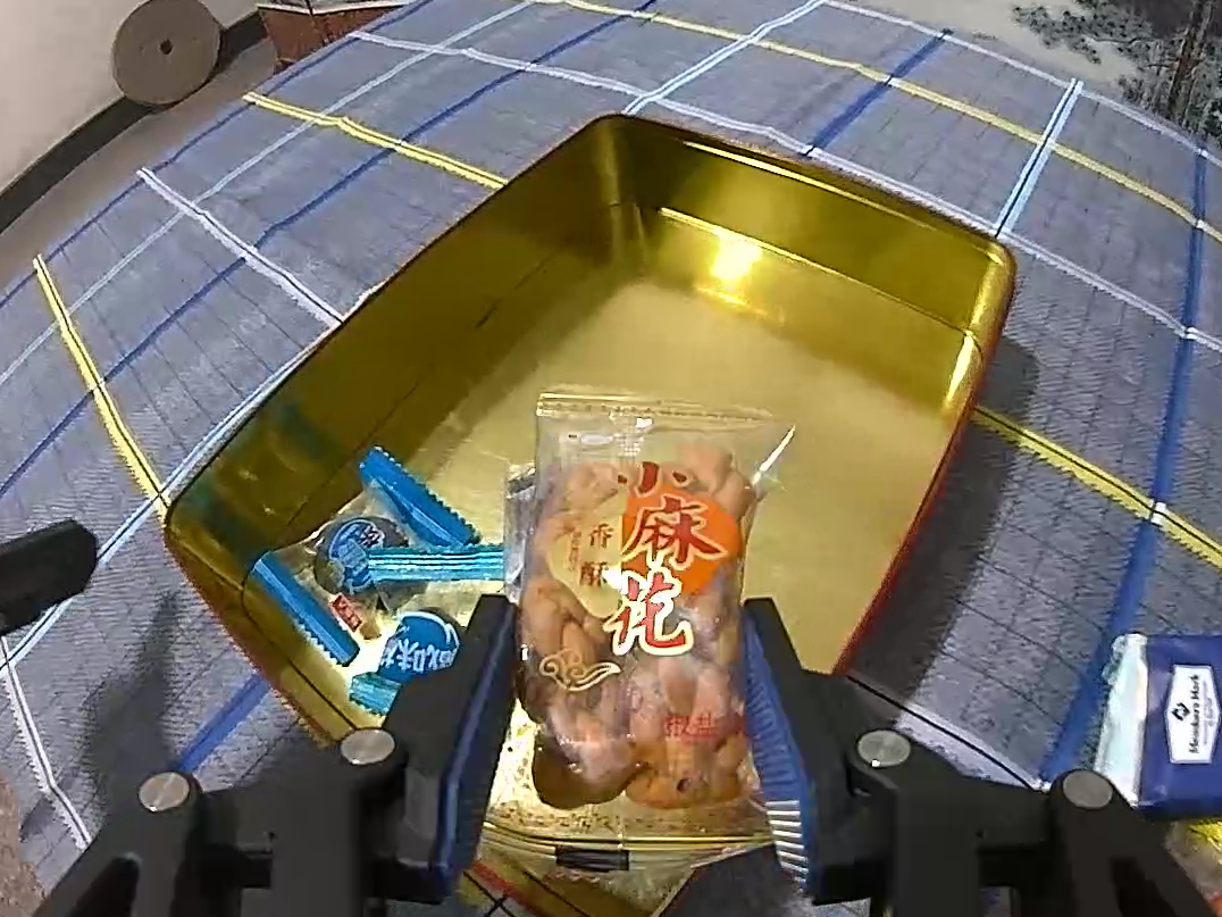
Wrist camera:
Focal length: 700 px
<question>What width must the gripper clear to close on the twisted-snack bag at (645,486) in cm? Roughly is fine.</question>
<answer>approximately 4 cm</answer>
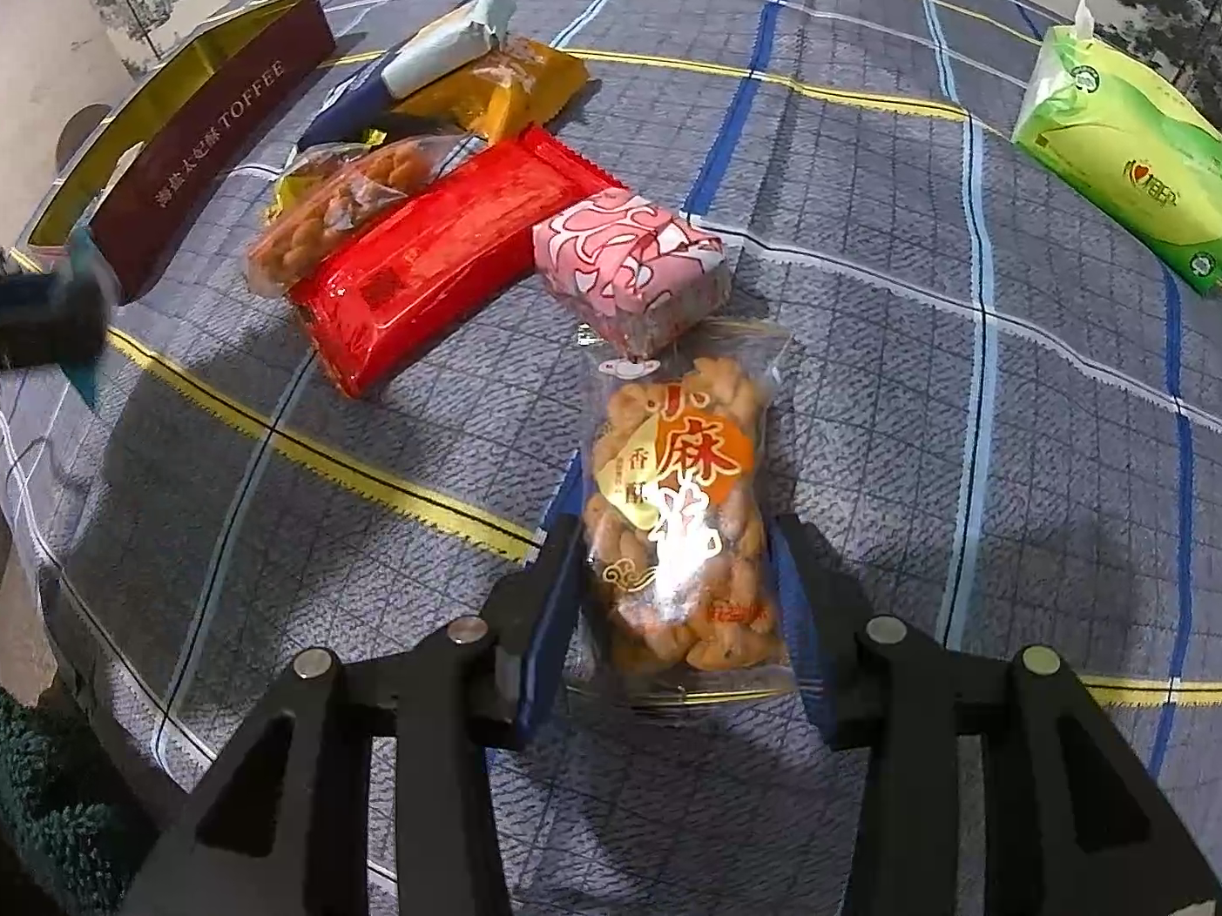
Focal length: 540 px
<question>What width must the gripper clear to close on the pink patterned pack at (638,272) in cm? Roughly is fine.</question>
<answer>approximately 4 cm</answer>
